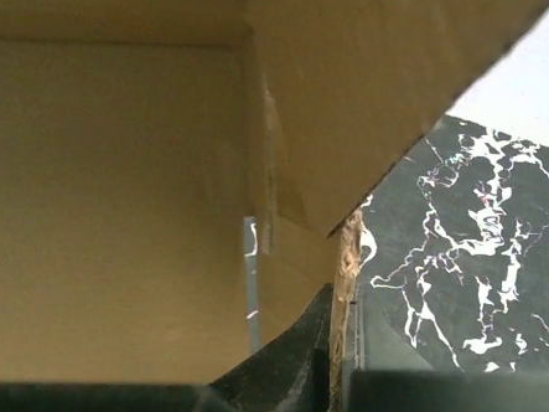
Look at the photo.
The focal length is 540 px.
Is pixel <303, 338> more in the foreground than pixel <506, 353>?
yes
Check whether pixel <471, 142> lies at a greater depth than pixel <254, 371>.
yes
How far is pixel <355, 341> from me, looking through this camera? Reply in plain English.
Pixel <355, 341> sits 3.8 inches from the camera.
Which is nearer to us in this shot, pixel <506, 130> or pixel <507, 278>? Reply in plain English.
Of pixel <506, 130> and pixel <507, 278>, the one in front from the camera's view is pixel <507, 278>.
